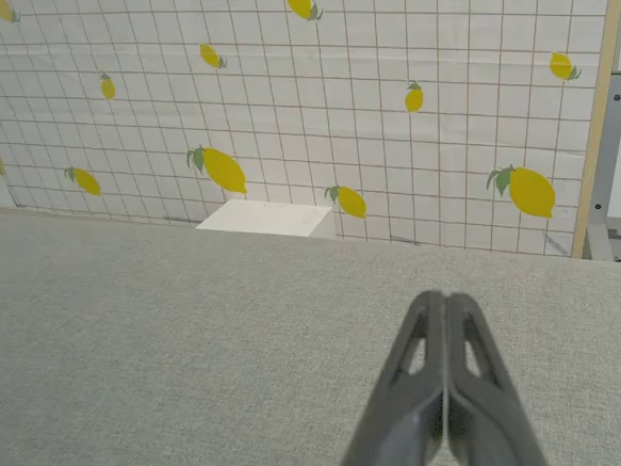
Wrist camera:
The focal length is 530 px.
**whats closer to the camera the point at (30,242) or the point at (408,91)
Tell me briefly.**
Looks like the point at (30,242).

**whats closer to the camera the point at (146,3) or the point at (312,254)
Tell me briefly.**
Looks like the point at (312,254).

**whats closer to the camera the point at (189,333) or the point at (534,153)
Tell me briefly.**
Looks like the point at (189,333).

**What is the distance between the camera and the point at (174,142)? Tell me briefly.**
112.1 centimetres from the camera.

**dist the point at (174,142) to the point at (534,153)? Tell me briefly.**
Around 69.5 centimetres, point to point.

